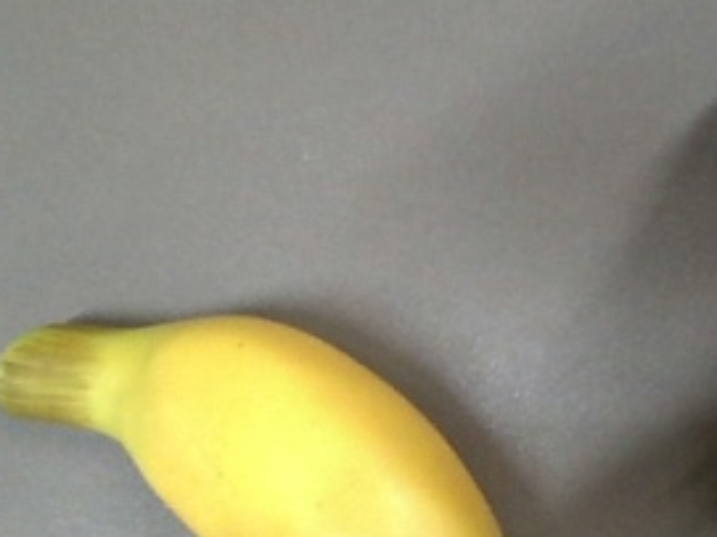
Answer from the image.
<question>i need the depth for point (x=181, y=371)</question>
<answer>16.9 cm</answer>
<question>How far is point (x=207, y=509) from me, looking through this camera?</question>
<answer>16.2 cm</answer>
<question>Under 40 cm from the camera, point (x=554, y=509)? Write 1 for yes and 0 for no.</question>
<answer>1</answer>
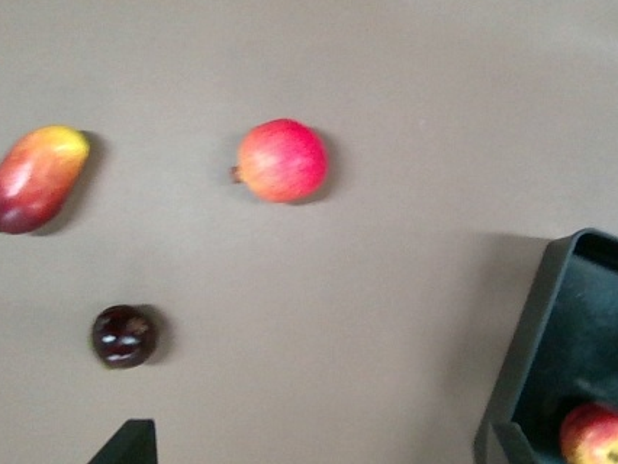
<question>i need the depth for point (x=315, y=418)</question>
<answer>55.2 cm</answer>
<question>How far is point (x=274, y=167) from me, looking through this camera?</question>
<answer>48.5 cm</answer>
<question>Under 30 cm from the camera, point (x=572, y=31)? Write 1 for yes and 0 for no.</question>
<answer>0</answer>
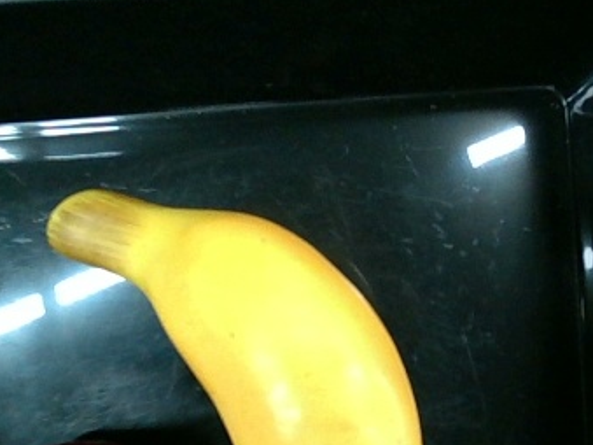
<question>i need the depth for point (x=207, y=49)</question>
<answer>22.3 cm</answer>
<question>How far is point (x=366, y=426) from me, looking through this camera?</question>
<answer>12.6 cm</answer>
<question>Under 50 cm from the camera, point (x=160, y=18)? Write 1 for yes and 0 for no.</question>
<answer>1</answer>
